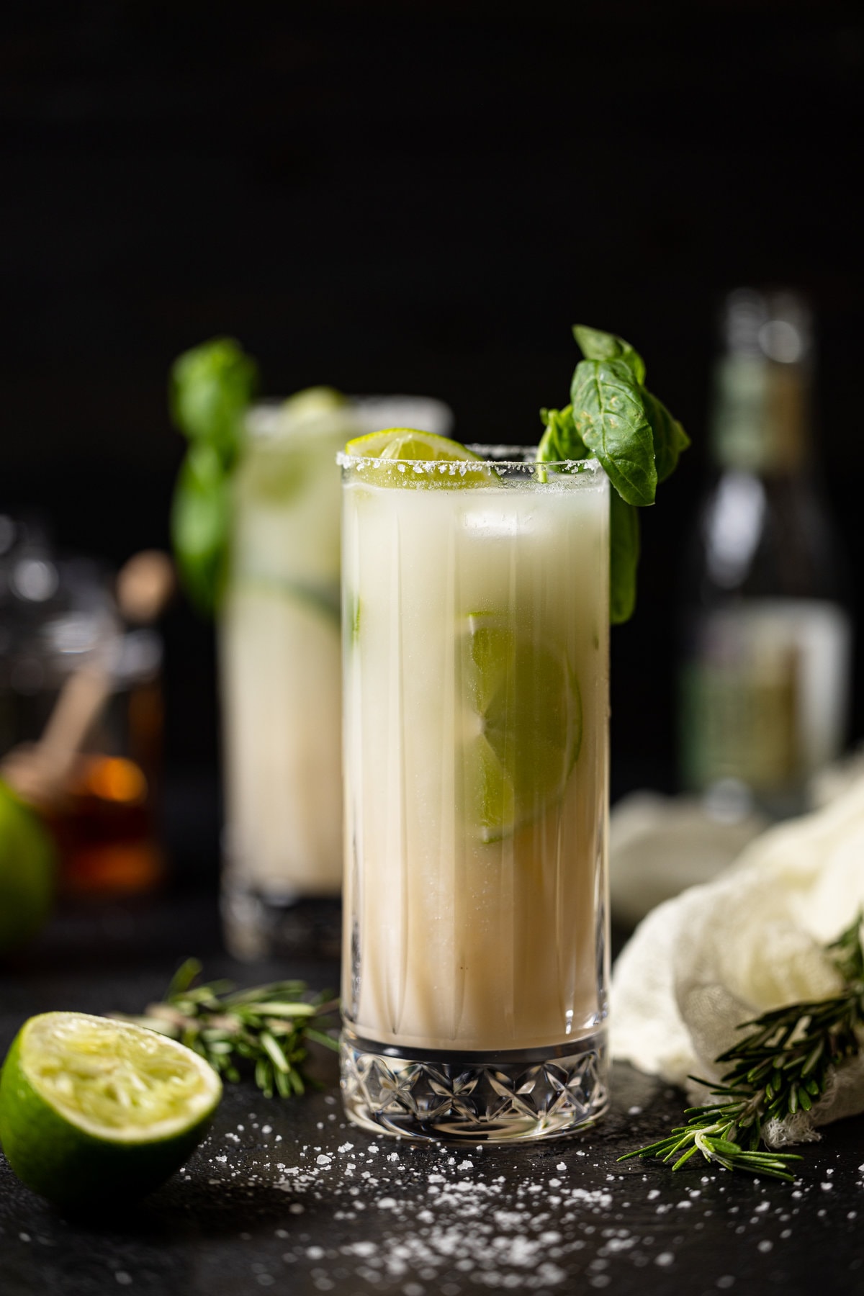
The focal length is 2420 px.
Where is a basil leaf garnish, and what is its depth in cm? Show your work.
Position in the image: (615, 443)
Edges: (603, 332), (631, 615)
Apparent span = √((631 - 603)² + (615 - 332)²) = 284 px
Real span ≈ 6.1 cm
Distance = focal length · real span / apparent span = 2420 · 6.1 / 284 = 52.0 cm
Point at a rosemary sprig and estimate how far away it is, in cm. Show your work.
Position in the image: (245, 1027)
Edges: (123, 1019), (335, 1047)
Apparent span = √((335 - 123)² + (1047 - 1019)²) = 214 px
Real span ≈ 5.2 cm
Distance = focal length · real span / apparent span = 2420 · 5.2 / 214 = 58.8 cm
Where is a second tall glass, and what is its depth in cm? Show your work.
Position in the image: (289, 669)
Edges: (270, 952), (312, 389)
Apparent span = √((312 - 270)² + (952 - 389)²) = 565 px
Real span ≈ 16.4 cm
Distance = focal length · real span / apparent span = 2420 · 16.4 / 565 = 70.2 cm
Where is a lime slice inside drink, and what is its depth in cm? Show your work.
Position in the image: (513, 726)
Edges: (508, 835), (513, 625)
Apparent span = √((513 - 508)² + (835 - 625)²) = 210 px
Real span ≈ 4.5 cm
Distance = focal length · real span / apparent span = 2420 · 4.5 / 210 = 51.9 cm
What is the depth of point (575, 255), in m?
0.966
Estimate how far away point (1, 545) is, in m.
0.885
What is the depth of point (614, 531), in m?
0.547
